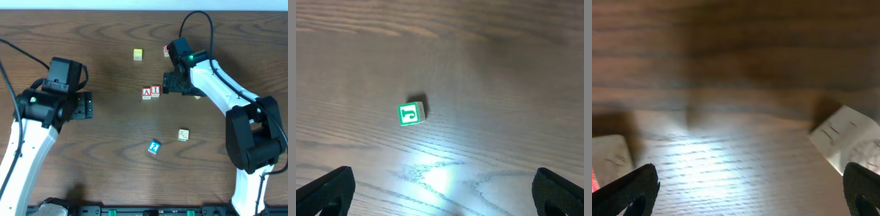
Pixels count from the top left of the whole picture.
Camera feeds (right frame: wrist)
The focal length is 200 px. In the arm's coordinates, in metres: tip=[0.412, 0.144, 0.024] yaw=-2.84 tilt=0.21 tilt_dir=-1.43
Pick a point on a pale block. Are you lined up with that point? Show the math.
Pale block: at (856, 147)
Where the gripper would land: (745, 148)
Error right in the picture ≈ 0.056 m
Error up in the picture ≈ 0.014 m
Picture right, in the arm's axes = (cos(yaw), sin(yaw)) = (cos(-2.84), sin(-2.84)) = (-0.955, -0.297)
Picture up, in the arm's axes = (-sin(yaw), cos(yaw)) = (0.297, -0.955)
Move = error right × picture right + error up × picture up = 0.056 × (-0.955, -0.297) + 0.014 × (0.297, -0.955) = (-0.049, -0.030) m
New position = tip + move = (0.412, 0.144) + (-0.049, -0.030) = (0.363, 0.114) m
Length of the move = √((-0.049)² + (-0.030)²) = 0.057 m
Lined up (within 0.02 m)? 0.057 ≥ 0.02, so no
